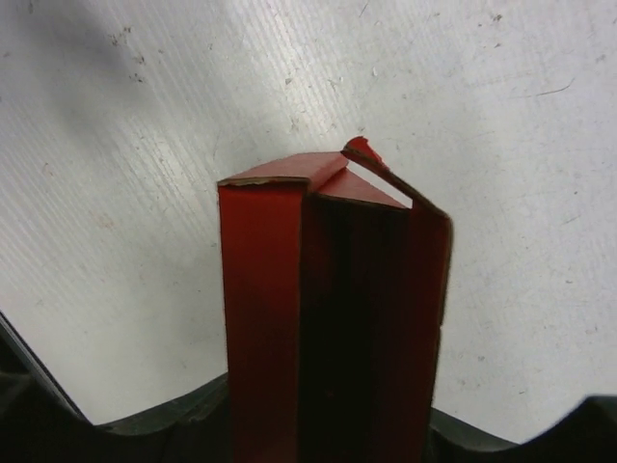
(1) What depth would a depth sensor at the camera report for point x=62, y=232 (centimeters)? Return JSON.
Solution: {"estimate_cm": 16.8}
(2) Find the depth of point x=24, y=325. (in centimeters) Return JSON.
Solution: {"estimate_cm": 17.5}
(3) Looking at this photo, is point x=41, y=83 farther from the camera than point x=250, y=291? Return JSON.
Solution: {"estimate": true}
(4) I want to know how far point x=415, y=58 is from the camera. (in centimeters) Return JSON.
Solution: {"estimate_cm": 16.8}
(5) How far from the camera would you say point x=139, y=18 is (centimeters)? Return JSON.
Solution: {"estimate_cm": 15.2}
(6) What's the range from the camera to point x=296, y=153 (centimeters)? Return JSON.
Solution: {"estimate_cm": 17.2}
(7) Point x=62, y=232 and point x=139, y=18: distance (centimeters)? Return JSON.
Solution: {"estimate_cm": 9.7}
